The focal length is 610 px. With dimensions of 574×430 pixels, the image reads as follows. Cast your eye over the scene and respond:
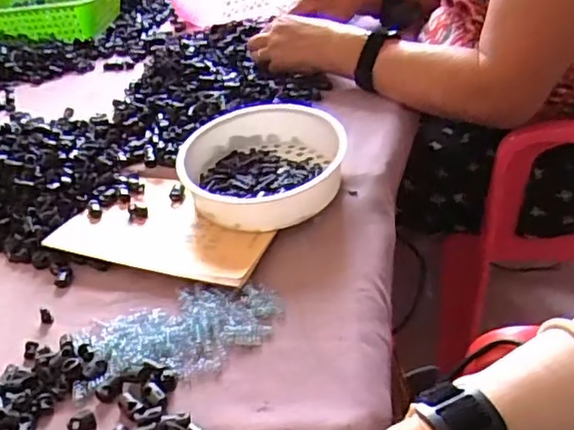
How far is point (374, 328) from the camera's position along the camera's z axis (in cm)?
47.5

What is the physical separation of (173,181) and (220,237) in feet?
0.378

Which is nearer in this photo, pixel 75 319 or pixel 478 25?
pixel 75 319

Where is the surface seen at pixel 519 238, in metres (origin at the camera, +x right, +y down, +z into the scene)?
(0.305, 0.032, 0.830)

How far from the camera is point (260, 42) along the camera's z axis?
0.834 metres

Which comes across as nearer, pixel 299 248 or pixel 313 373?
pixel 313 373

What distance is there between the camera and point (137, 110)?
29.87 inches

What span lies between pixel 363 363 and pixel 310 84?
455 mm

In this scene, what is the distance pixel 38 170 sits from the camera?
647 mm

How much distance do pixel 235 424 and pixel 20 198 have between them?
1.198 feet

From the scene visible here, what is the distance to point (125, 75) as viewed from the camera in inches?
36.65

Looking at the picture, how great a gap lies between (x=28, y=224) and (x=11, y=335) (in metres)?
0.140

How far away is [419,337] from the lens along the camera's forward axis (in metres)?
0.876

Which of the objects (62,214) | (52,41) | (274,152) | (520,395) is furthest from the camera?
(52,41)

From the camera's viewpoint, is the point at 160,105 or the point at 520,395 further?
the point at 160,105

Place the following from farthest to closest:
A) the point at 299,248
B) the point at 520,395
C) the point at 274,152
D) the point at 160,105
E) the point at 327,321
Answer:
the point at 160,105, the point at 274,152, the point at 299,248, the point at 327,321, the point at 520,395

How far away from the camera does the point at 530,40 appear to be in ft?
2.046

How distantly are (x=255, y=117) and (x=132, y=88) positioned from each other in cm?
25.9

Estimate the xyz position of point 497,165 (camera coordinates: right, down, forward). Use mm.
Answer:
(254, -59, 764)

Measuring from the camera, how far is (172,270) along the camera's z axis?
52.9 centimetres

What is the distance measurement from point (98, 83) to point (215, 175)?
390 mm

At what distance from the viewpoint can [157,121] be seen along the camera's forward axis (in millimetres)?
735

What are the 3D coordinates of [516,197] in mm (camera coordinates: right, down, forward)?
(287, -22, 790)
